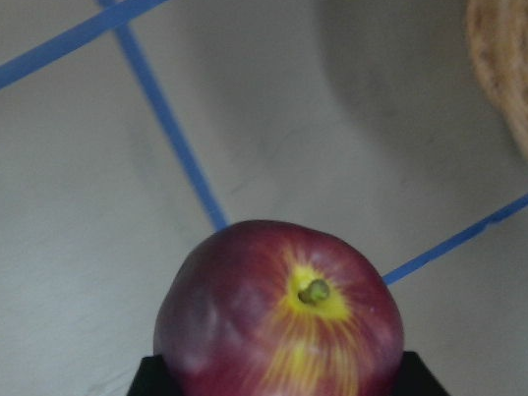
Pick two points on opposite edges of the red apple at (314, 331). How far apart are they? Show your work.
Physical size ≈ 7.5 cm
Edge pixels: (155, 331), (401, 331)
Size in pixels = 401 - 155 = 246 px
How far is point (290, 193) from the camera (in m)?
0.299
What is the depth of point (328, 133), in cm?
29.2
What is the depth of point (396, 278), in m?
0.340
